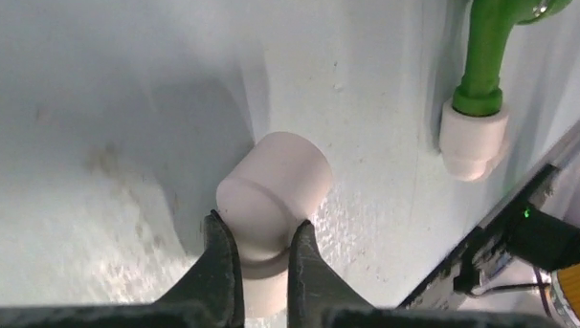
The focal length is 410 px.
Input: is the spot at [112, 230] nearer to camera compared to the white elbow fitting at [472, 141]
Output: Yes.
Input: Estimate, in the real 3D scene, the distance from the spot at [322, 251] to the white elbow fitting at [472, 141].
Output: Looks like 11.3 centimeters.
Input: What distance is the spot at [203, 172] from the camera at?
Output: Somewhere near 15.6 centimeters.
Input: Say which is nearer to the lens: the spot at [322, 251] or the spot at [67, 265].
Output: The spot at [67, 265], I think.
